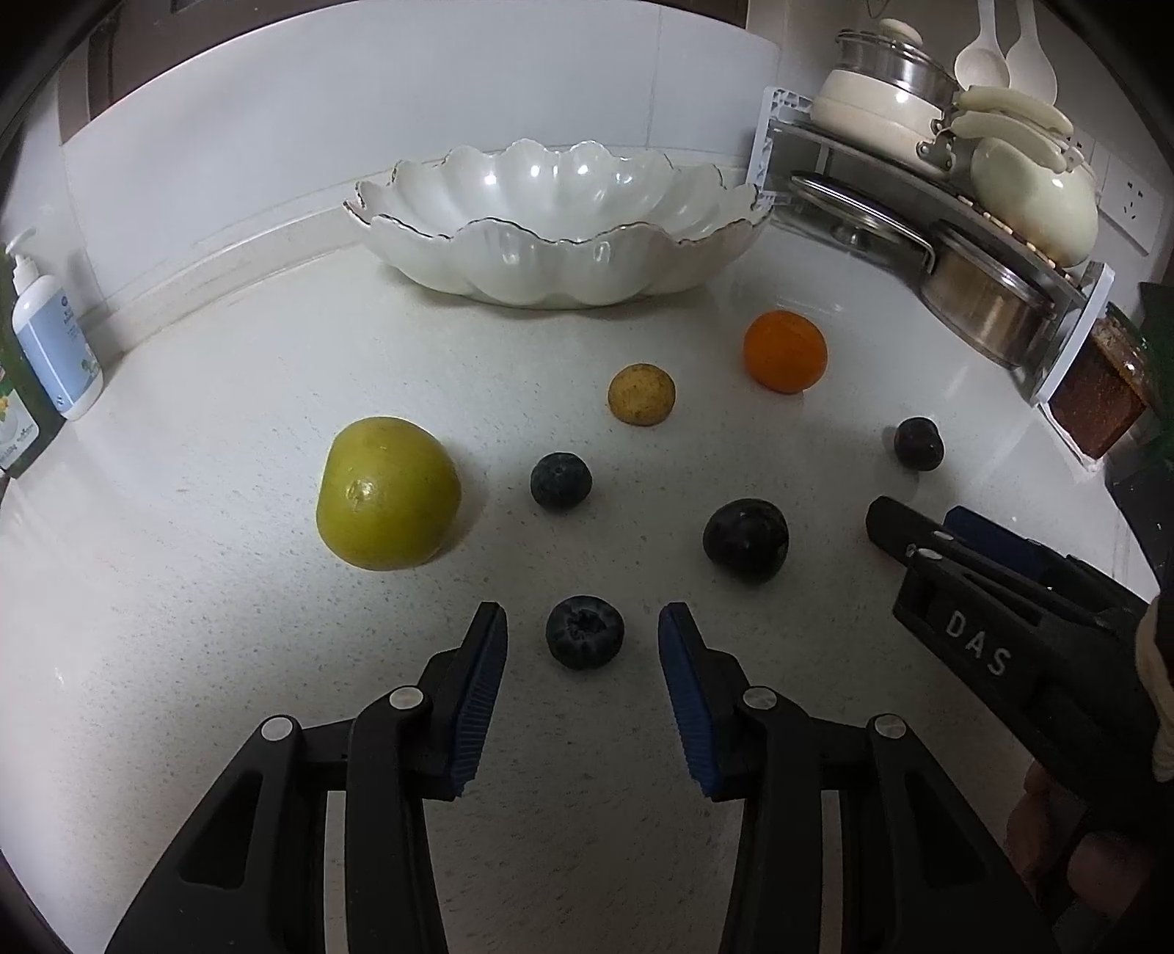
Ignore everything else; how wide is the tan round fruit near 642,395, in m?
0.028 m
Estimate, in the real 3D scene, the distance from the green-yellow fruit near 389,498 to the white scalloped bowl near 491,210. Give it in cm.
32.8 cm
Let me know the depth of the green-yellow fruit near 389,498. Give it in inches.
4.6 in
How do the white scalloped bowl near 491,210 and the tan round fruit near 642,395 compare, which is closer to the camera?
the tan round fruit
